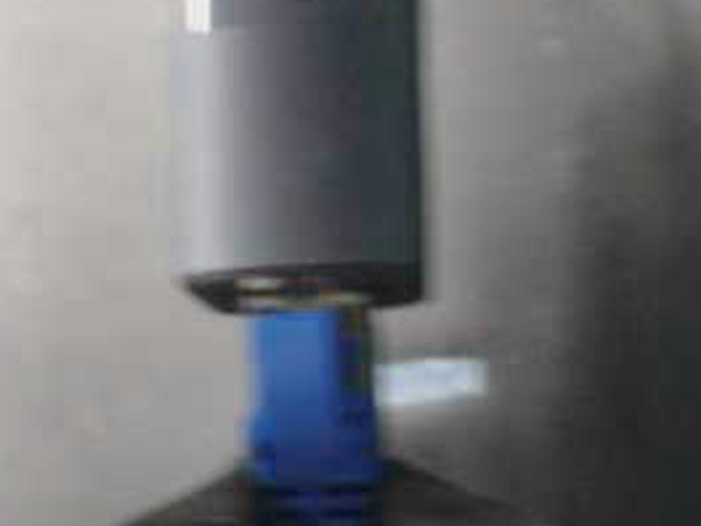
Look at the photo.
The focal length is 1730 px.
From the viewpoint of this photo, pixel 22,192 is 25.7 centimetres away.
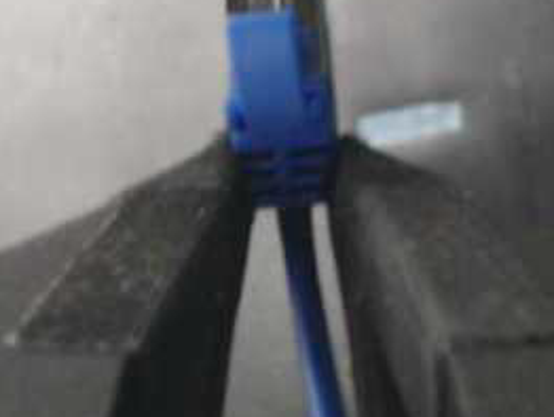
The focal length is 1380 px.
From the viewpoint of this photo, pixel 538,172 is 22.6 centimetres away.
